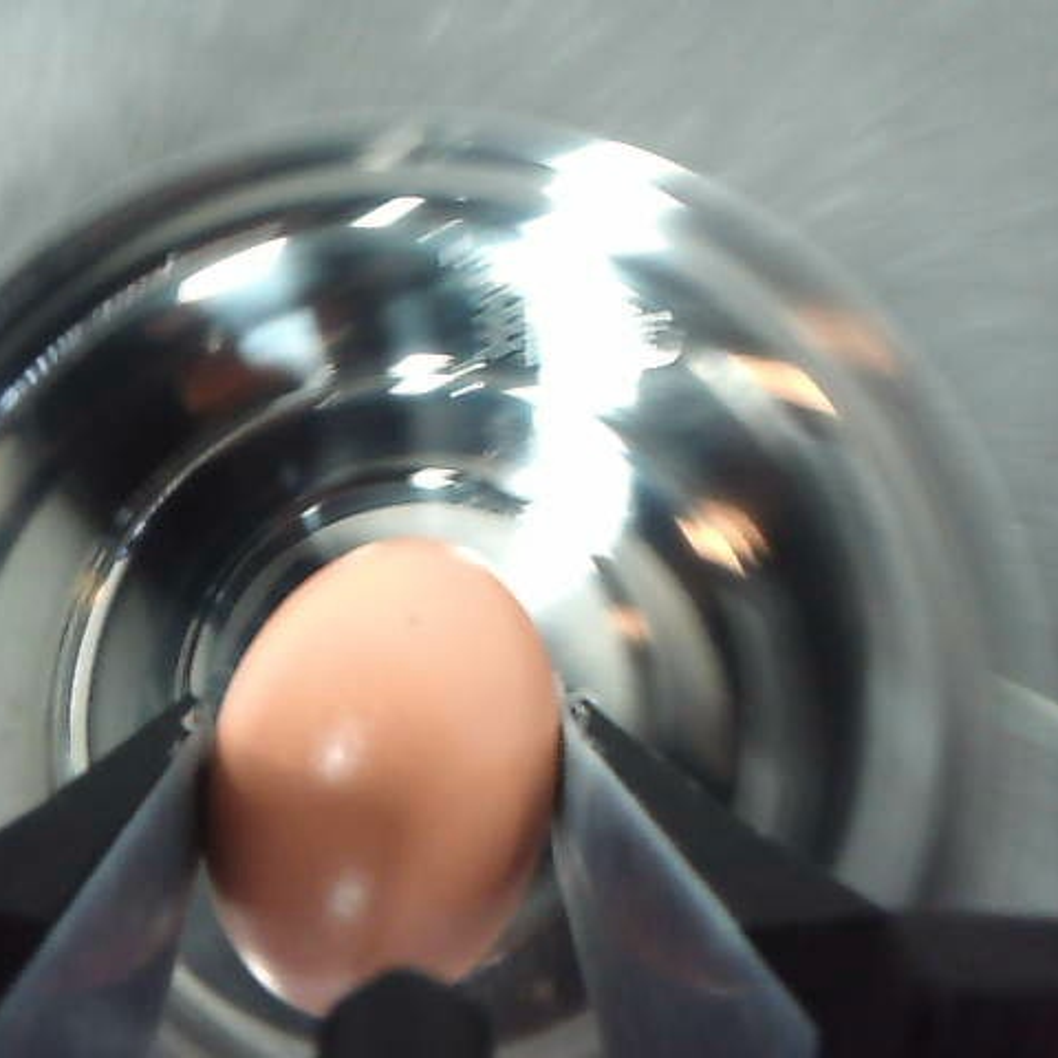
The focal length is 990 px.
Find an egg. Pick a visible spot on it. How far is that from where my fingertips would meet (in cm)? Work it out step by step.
Where the fingertips would meet: pixel (391, 717), depth ~ 13.4 cm
Egg: pixel (386, 772), depth ~ 10.4 cm
Ahead = object depth - fingertip depth = 10.4 - 13.4 = -3.0 cm
Right of the fingertips ~ 0.0 cm
Down from the fingertips ~ 0.0 cm
Distance = sqrt(ahead**2 + right**2 + down**2) = sqrt((-3.0)**2 + 0.0**2 + 0.0**2) = 3.0 cm
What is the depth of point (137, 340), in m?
0.24
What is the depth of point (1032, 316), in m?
0.34
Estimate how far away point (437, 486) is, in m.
0.30
